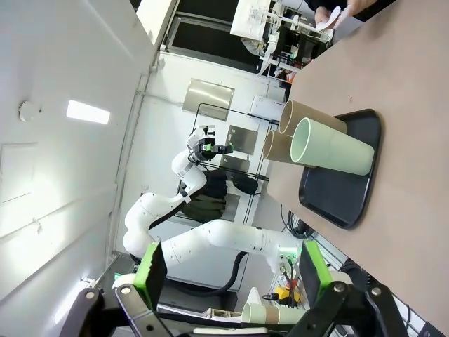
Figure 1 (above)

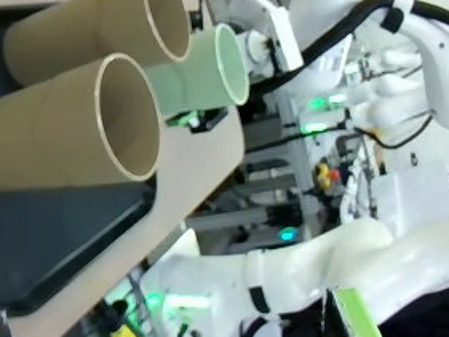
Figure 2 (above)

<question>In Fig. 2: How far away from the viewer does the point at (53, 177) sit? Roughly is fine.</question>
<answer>1 foot.</answer>
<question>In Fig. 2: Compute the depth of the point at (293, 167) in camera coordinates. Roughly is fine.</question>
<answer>8 feet.</answer>
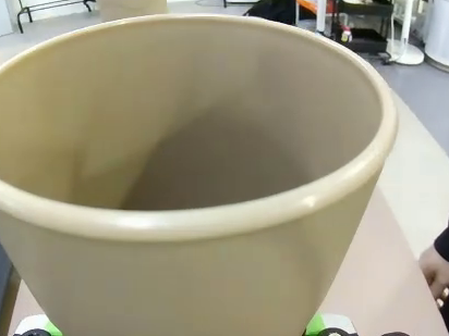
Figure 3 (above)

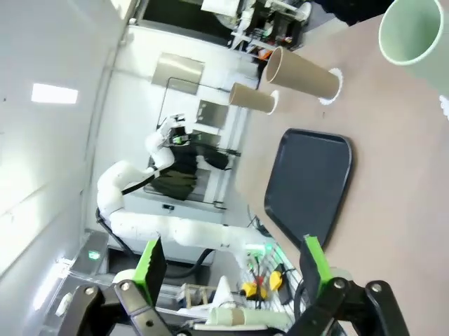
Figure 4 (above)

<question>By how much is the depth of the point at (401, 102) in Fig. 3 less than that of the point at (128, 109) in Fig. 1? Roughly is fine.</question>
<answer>6 feet.</answer>
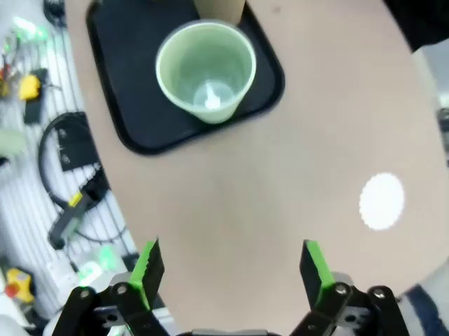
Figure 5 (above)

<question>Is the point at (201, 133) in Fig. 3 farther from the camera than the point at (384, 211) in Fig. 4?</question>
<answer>No.</answer>
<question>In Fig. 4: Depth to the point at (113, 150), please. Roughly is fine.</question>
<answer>14 feet.</answer>
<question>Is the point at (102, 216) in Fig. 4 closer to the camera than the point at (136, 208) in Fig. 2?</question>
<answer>No.</answer>
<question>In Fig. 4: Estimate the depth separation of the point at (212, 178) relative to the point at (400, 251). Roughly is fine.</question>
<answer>14 feet.</answer>
